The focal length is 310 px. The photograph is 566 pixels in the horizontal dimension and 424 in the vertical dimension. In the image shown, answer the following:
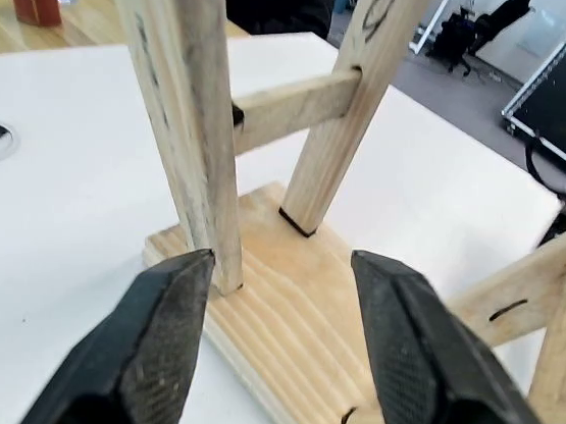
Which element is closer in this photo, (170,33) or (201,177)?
(170,33)

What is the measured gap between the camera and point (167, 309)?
0.07 meters

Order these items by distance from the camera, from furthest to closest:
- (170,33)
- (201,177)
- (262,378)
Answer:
(262,378), (201,177), (170,33)

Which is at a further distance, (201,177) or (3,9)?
(3,9)

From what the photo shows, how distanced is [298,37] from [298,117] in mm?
592

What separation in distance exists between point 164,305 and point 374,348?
5.3 cm

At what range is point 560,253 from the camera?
0.16 m

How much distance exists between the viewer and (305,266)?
0.23 meters

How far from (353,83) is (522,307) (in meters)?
0.16

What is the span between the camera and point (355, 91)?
18.2 cm

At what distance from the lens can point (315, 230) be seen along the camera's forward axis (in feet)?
0.85

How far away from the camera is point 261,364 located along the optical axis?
17.3cm

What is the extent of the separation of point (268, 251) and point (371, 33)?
149mm

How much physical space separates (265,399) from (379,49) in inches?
7.86

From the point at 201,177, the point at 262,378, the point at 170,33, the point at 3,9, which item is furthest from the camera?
the point at 3,9

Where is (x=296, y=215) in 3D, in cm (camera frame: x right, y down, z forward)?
(1.1, 0.3, 25.2)

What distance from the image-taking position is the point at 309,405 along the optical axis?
16.8 centimetres

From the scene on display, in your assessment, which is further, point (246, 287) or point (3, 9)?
point (3, 9)

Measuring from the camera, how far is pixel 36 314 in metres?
0.17

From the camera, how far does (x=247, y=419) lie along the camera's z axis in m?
0.17

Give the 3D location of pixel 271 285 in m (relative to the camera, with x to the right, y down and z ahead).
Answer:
(-0.008, 0.052, 0.211)

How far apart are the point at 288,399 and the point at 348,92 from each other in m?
0.17

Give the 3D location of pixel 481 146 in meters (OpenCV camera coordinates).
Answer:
(0.377, -0.124, 0.606)
